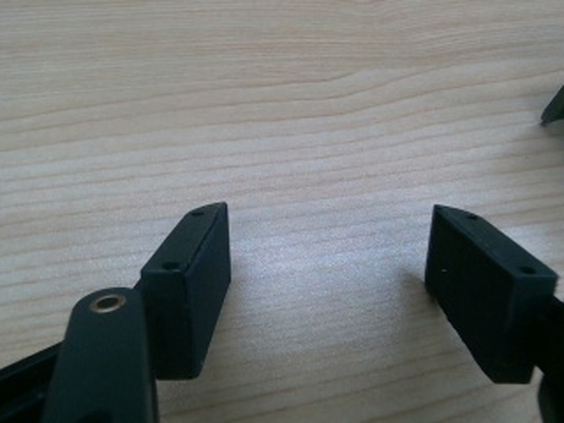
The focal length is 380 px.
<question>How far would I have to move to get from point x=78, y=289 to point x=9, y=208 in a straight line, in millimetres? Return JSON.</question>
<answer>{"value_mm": 39}</answer>
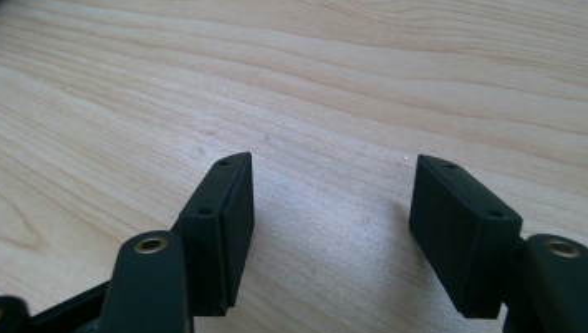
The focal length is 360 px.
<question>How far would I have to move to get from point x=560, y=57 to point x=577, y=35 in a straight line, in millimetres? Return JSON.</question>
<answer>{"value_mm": 18}</answer>
